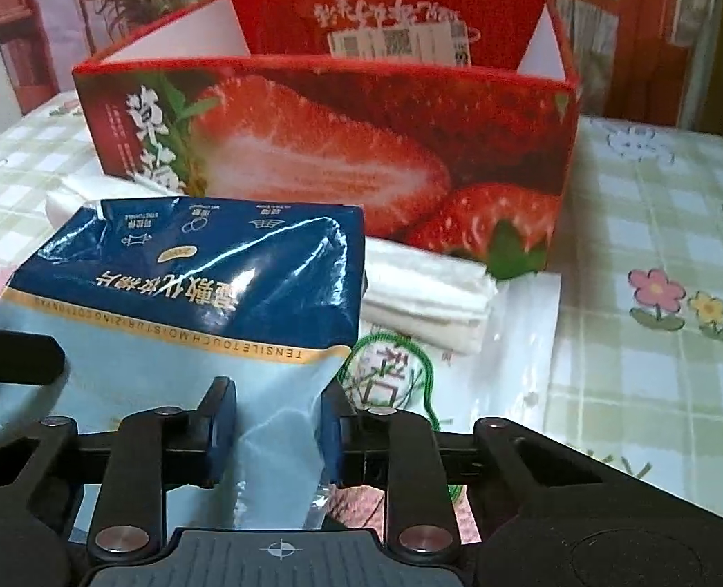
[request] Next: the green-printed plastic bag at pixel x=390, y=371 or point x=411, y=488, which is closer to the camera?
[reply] Should be point x=411, y=488.
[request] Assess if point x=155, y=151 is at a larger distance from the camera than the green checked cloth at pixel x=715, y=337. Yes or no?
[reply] yes
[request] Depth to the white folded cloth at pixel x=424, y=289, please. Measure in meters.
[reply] Around 0.234 meters.
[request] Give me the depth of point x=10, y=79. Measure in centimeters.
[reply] Its depth is about 86.3 centimeters.
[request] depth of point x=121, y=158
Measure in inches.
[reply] It's 12.6 inches away.
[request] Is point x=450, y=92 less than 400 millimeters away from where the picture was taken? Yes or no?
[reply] yes
